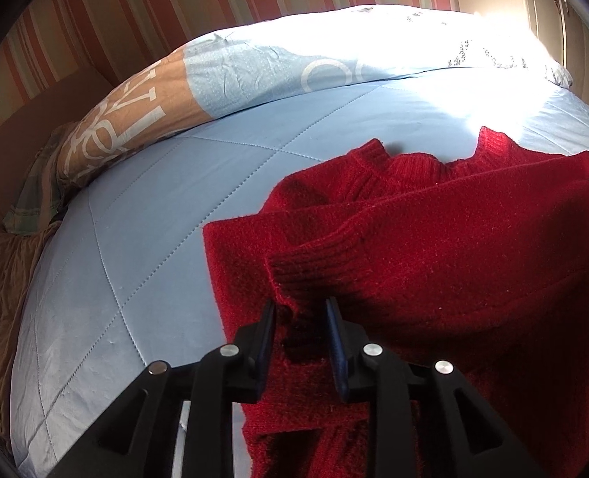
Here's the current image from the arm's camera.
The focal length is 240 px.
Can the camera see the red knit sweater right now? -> yes
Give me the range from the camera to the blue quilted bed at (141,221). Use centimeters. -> 26.7 cm, roughly.
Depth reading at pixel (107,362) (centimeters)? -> Maybe 15.1 cm.
